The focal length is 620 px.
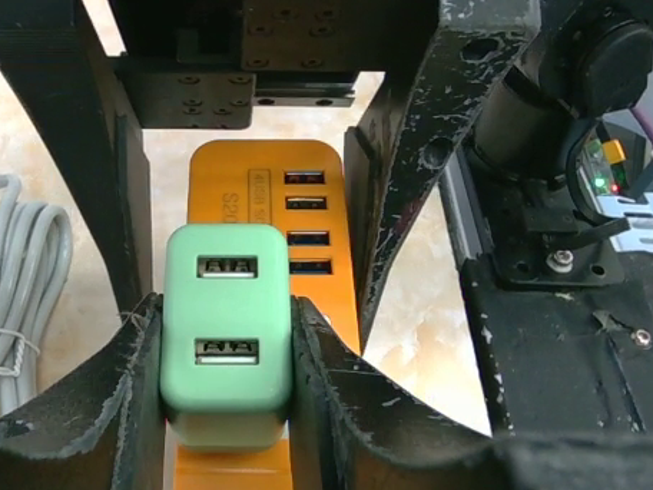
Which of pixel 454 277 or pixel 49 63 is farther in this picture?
pixel 454 277

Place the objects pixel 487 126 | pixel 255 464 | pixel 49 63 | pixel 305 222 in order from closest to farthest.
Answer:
pixel 49 63
pixel 255 464
pixel 305 222
pixel 487 126

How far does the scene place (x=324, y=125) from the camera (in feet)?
1.39

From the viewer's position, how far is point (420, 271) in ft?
1.17

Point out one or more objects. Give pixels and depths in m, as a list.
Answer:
- mint-green plug (225, 333): 0.117 m
- orange socket strip (222, 189): 0.185 m

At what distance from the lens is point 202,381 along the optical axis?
0.370ft

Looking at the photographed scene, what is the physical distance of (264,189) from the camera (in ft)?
0.61

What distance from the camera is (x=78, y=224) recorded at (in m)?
0.34

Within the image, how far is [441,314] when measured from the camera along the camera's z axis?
340mm

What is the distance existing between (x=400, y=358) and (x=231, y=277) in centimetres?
21.0

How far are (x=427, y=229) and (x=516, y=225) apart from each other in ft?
0.16

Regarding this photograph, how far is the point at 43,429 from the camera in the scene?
6.9 cm

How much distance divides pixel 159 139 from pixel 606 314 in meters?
0.28

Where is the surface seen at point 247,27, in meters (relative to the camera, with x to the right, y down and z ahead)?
(-0.019, -0.052, 0.146)

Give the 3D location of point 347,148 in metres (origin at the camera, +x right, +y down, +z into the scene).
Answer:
(0.006, -0.032, 0.208)

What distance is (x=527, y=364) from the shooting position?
327 millimetres

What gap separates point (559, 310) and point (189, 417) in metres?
0.28

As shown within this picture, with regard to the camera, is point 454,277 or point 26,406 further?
point 454,277
